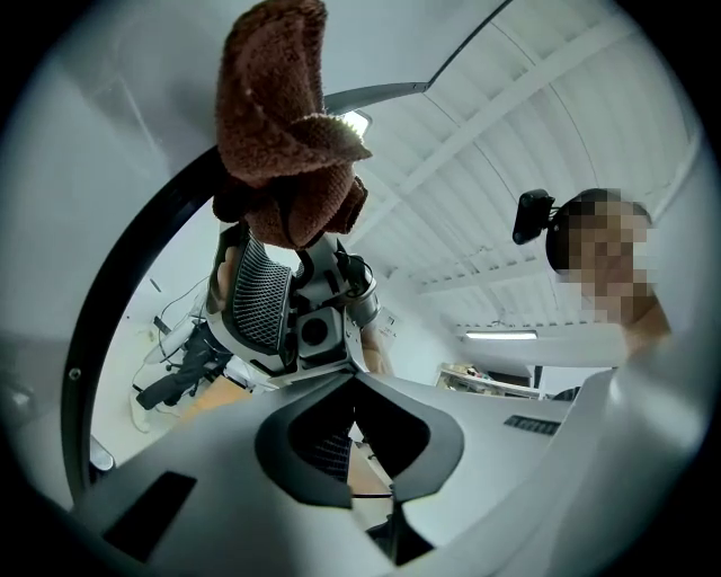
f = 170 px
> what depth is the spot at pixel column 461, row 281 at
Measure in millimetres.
2182
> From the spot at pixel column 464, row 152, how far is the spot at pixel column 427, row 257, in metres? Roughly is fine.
1.44
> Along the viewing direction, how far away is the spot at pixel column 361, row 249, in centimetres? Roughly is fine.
281
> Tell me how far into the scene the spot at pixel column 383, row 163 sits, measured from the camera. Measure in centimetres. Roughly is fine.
147
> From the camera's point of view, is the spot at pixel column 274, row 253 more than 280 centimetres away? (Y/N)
N
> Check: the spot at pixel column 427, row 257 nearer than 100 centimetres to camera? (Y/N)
N
